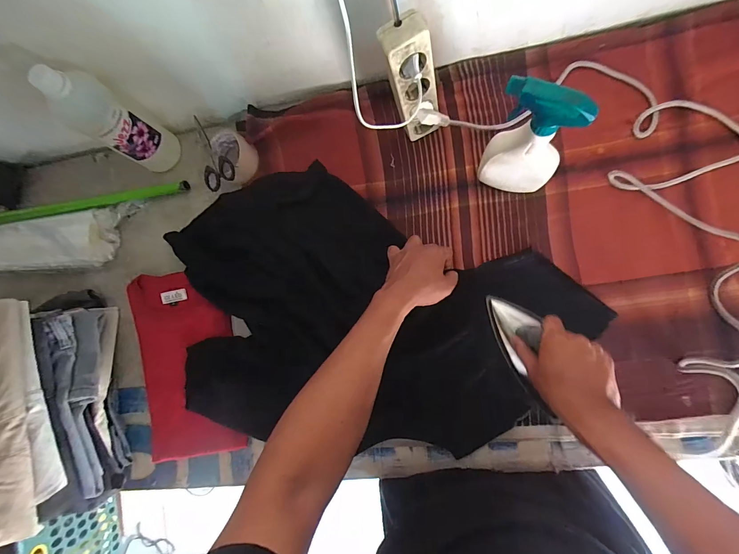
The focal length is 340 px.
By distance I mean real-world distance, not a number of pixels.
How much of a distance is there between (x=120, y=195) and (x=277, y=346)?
0.43 metres

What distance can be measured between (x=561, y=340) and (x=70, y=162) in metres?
0.96

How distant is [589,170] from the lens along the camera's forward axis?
539 millimetres

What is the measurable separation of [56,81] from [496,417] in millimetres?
815

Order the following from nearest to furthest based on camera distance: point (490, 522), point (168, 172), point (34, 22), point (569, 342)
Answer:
1. point (490, 522)
2. point (569, 342)
3. point (34, 22)
4. point (168, 172)

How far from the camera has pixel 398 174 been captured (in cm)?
59.1

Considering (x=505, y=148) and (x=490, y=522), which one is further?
(x=505, y=148)

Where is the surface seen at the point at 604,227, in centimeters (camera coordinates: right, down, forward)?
(36.8, -7.8, 53.1)

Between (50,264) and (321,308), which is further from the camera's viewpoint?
(50,264)

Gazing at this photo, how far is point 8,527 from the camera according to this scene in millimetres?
450

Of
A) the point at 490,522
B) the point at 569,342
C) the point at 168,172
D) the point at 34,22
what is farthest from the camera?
the point at 168,172

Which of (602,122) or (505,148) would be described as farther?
(602,122)

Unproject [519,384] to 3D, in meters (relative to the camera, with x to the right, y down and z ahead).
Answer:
(0.233, 0.167, 0.529)

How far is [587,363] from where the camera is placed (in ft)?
1.32

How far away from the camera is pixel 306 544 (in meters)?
0.30

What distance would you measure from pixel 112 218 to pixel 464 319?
69.2cm

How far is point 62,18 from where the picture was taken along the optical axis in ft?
1.54

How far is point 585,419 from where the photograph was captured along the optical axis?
381 millimetres

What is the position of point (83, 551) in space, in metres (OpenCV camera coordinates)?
(-0.773, 0.740, 0.913)

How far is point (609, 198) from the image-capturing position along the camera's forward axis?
528mm

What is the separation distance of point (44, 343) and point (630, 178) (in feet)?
3.12

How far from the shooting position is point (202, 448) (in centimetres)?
59.8

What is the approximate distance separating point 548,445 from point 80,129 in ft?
2.89
